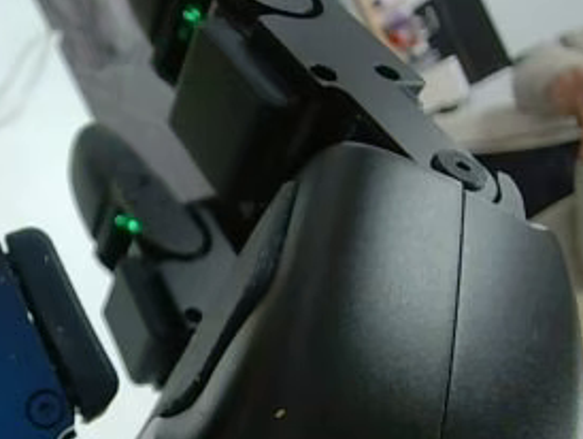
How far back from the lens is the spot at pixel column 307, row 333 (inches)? Roughly 2.5 in from the viewpoint.
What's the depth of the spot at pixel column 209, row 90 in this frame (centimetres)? Looks like 10.5 cm.
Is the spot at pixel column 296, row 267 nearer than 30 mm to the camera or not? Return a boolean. False
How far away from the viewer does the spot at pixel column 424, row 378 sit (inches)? The spot at pixel column 424, row 378 sits about 2.6 in away.
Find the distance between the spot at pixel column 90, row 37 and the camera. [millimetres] The depth is 2243 mm.
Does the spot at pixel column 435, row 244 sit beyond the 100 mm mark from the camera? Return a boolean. False
